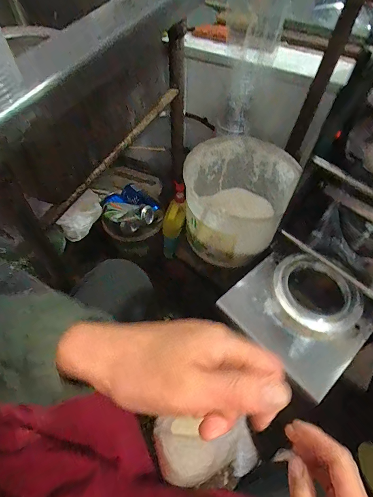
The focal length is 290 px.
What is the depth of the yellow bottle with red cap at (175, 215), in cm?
98.2
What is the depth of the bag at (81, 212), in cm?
88.6
